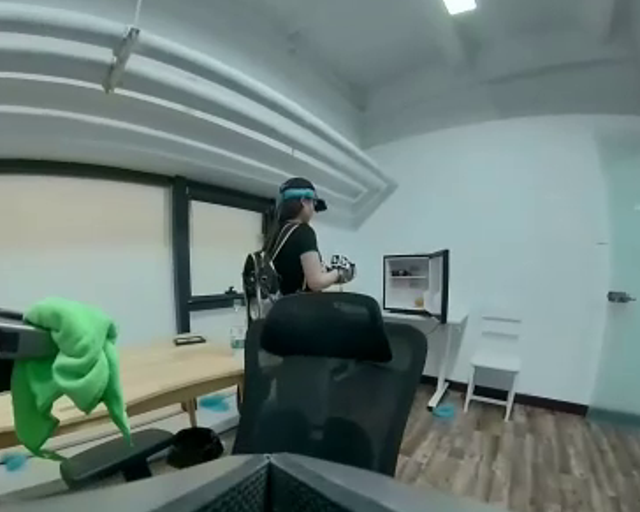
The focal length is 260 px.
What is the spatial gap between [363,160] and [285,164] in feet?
2.111

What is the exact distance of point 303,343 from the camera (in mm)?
705

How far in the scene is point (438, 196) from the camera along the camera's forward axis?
2628mm

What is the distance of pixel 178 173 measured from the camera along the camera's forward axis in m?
1.720

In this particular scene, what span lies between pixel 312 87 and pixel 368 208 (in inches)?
53.57

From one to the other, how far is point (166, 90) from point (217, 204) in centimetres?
99.4

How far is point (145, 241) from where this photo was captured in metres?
1.561

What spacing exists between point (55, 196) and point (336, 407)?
5.987 feet

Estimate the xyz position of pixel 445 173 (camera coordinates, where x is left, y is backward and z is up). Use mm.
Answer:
(-1214, -2607, 828)

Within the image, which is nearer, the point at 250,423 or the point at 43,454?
the point at 43,454

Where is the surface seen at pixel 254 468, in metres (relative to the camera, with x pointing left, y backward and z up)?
(0.022, -0.073, -0.075)

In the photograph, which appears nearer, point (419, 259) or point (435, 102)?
point (419, 259)

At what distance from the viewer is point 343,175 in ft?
8.572

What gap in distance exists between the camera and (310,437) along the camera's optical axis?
1.869ft

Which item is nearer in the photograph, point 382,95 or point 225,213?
point 225,213

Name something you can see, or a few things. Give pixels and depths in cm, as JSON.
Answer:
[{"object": "cloth", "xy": [67, 370], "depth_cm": 15.1}]

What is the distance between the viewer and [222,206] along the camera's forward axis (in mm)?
2082

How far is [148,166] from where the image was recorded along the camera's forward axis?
1.527 meters
